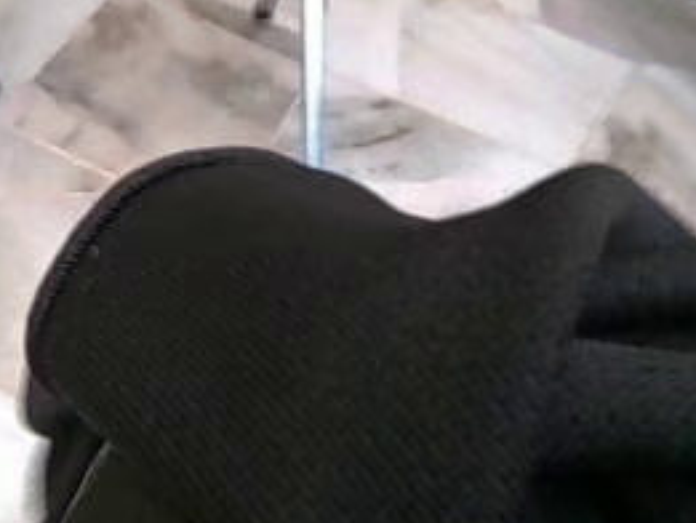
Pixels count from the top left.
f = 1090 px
Find the distance between the point at [14, 110] and the camera. Answer in a sentence. Answer: Measured from the camera, the point at [14, 110] is 1.25m away.
how far away is the point at [561, 126] from the camera in this shot
Answer in a sentence. Answer: The point at [561, 126] is at a depth of 1.41m.
How far does the camera sit from the point at [460, 140]? Answer in a sentence. Answer: Seen from the camera, the point at [460, 140] lies at a depth of 1.35m.
need distance the point at [14, 110] to the point at [182, 273]
Answer in a sentence. Answer: The Euclidean distance from the point at [14, 110] to the point at [182, 273] measures 1.25m.
